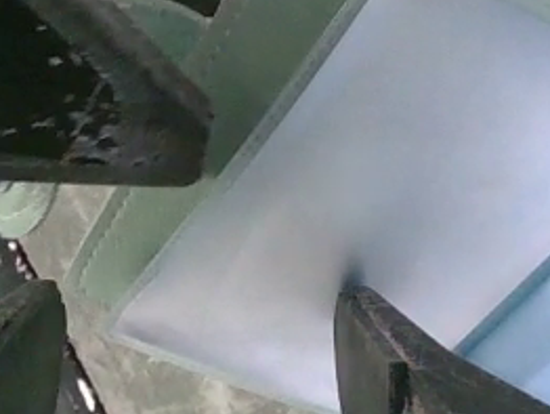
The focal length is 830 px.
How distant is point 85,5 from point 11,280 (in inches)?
8.69

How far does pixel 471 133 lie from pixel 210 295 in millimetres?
52

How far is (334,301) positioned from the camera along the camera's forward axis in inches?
5.73

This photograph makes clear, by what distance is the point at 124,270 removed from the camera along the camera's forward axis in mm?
144

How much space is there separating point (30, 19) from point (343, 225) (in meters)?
0.063

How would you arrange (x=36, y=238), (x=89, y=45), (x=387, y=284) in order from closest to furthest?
1. (x=89, y=45)
2. (x=387, y=284)
3. (x=36, y=238)

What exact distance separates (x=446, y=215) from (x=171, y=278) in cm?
4.7

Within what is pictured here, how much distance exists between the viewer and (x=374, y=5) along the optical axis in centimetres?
11.4

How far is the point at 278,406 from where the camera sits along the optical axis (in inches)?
8.12

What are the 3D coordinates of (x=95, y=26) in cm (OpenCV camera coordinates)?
(-2.0, -2.0, 9.0)

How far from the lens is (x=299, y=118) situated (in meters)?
0.124

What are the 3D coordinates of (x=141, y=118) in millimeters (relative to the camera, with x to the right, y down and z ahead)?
(-17, -11, 101)

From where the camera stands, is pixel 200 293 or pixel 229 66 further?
pixel 200 293

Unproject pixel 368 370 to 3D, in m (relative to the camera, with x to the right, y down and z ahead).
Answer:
(0.013, 0.023, 0.116)

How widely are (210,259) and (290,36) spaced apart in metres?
0.041

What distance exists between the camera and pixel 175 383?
9.18 inches

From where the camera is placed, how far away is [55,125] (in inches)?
3.89

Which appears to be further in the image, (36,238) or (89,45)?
(36,238)

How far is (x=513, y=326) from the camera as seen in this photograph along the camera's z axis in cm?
15.1

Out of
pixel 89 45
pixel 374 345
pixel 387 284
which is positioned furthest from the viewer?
pixel 387 284

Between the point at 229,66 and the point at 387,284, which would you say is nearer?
the point at 229,66

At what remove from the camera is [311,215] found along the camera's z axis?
0.438 ft
